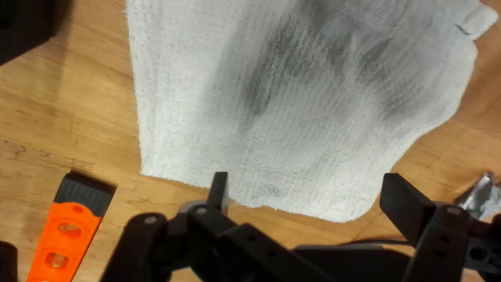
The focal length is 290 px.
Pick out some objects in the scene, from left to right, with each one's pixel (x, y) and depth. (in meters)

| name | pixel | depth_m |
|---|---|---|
| orange spirit level | [80, 203] | 0.242 |
| white cloth | [306, 106] | 0.201 |

